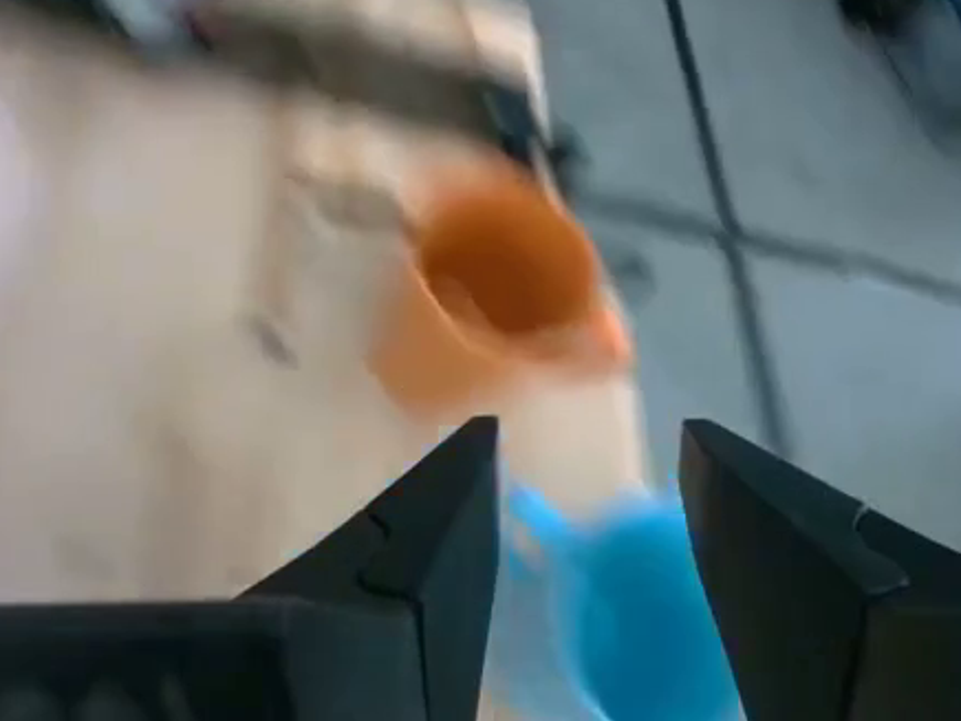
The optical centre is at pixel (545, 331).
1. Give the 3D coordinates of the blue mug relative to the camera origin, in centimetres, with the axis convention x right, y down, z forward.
(3.9, 11.7, 28.5)
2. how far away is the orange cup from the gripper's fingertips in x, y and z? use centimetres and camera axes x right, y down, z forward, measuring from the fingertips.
(-2.8, -2.1, 23.1)
